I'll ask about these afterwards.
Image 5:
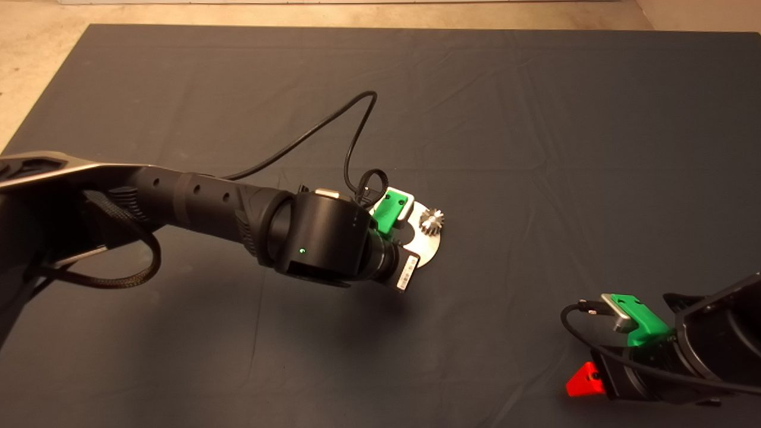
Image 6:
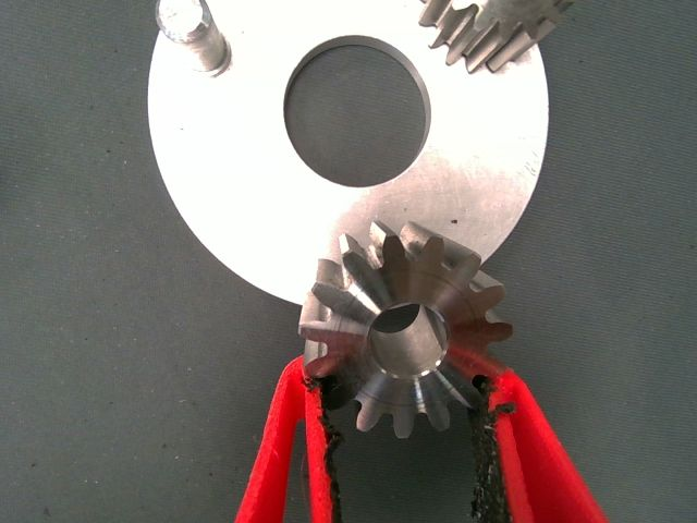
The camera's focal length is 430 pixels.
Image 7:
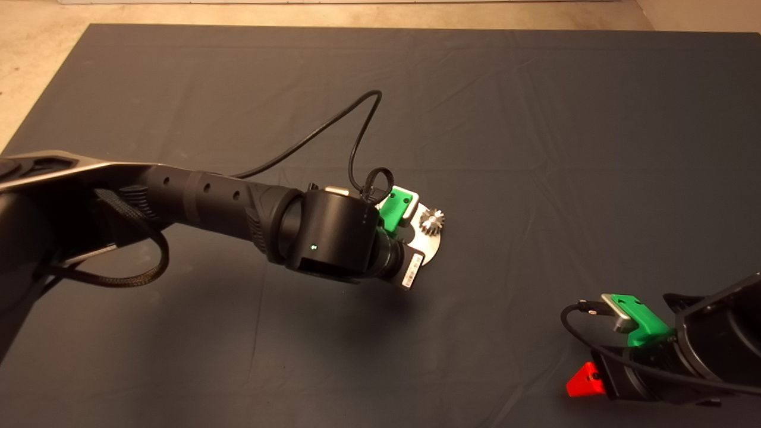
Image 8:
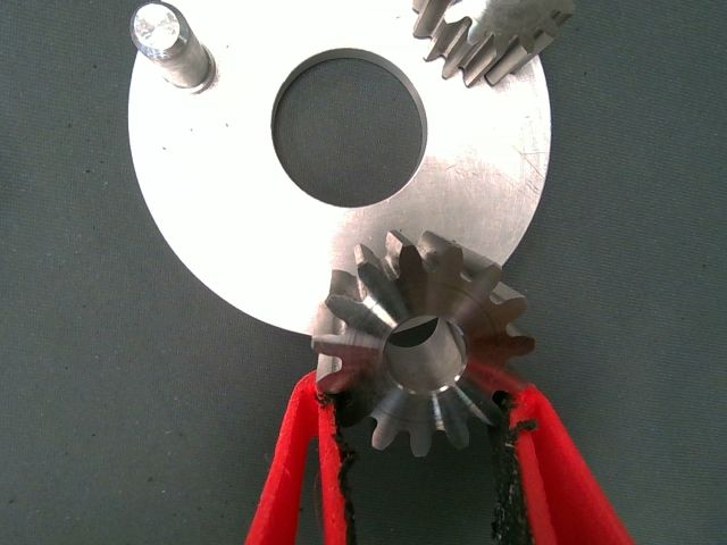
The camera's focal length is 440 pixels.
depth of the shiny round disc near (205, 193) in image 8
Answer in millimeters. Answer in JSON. {"value_mm": 137}
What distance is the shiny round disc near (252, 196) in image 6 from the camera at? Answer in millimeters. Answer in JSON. {"value_mm": 140}
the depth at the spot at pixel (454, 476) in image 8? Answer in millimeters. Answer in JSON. {"value_mm": 160}
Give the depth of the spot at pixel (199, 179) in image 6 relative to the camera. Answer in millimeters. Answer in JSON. {"value_mm": 138}
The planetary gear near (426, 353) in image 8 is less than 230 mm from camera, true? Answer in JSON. {"value": true}
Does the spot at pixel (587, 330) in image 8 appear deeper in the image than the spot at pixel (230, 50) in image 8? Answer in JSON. {"value": true}
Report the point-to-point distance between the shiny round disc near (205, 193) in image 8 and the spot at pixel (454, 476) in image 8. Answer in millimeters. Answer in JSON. {"value_mm": 130}
